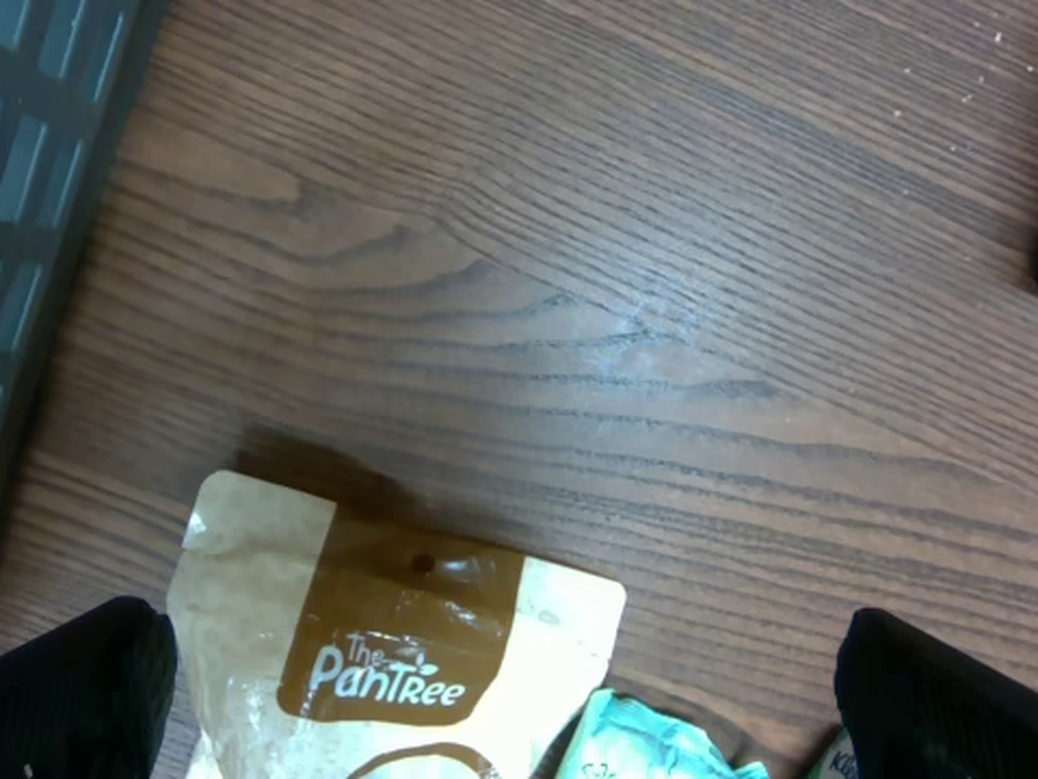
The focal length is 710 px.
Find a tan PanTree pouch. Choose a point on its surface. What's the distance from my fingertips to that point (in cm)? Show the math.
Where the fingertips would meet: at (490, 639), depth ~ 9.5 cm
Tan PanTree pouch: at (396, 648), depth ~ 22.6 cm
Forward = object depth - fingertip depth = 22.6 - 9.5 = 13.1 cm
Right of the fingertips ~ -3.2 cm
Down from the fingertips ~ 4.9 cm
Total distance = sqrt(forward**2 + right**2 + down**2) = sqrt(13.1**2 + (-3.2)**2 + 4.9**2) = 14.3 cm
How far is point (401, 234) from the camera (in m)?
0.246
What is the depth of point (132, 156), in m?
0.238
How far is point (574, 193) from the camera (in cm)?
24.9
